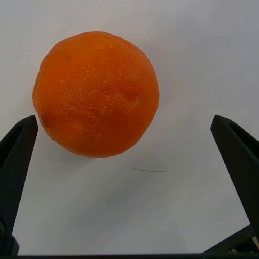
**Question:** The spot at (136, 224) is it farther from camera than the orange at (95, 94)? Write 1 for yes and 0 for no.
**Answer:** 1

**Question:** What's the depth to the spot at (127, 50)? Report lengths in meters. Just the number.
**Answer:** 0.118

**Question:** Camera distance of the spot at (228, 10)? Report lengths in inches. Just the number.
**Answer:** 6.9

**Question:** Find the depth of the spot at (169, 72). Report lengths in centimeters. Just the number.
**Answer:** 18.3

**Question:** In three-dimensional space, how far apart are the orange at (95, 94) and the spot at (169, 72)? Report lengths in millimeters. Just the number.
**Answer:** 91

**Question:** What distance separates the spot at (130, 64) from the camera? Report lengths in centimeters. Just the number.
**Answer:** 11.5

